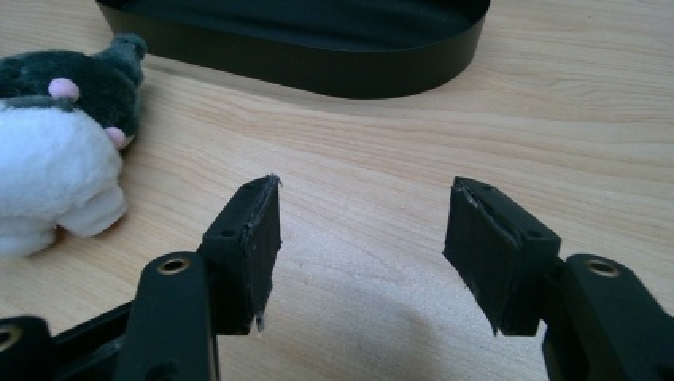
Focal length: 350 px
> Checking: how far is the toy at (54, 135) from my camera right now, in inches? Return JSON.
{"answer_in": 4.8}
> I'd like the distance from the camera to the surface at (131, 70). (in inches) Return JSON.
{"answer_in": 7.4}
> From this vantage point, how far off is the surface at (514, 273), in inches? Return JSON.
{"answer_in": 2.8}
